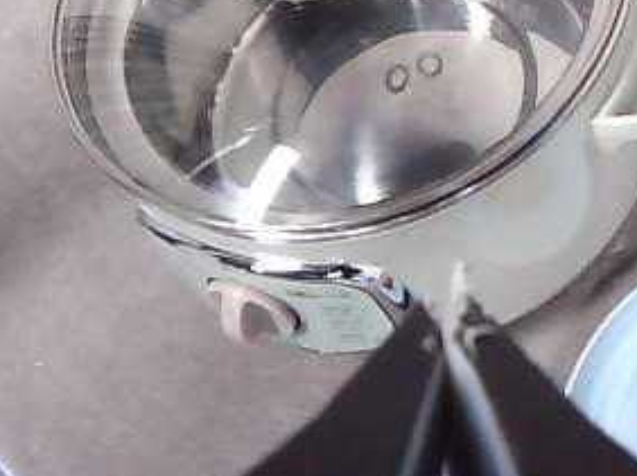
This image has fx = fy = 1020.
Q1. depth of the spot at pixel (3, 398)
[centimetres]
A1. 54.3 centimetres

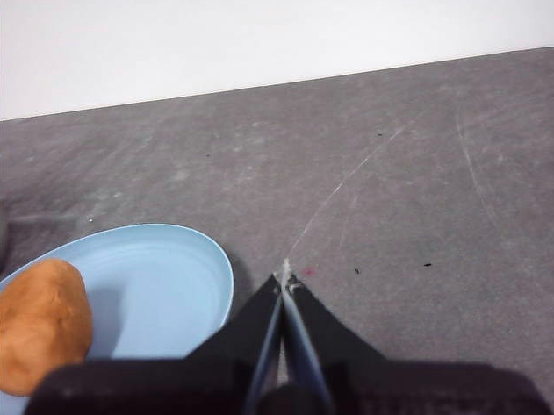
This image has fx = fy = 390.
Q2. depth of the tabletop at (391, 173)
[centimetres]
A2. 41.5 centimetres

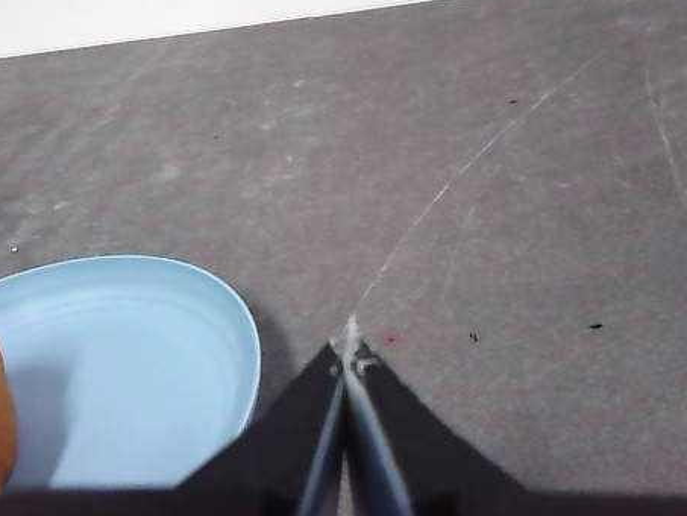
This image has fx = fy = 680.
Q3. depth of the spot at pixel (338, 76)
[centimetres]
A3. 58.7 centimetres

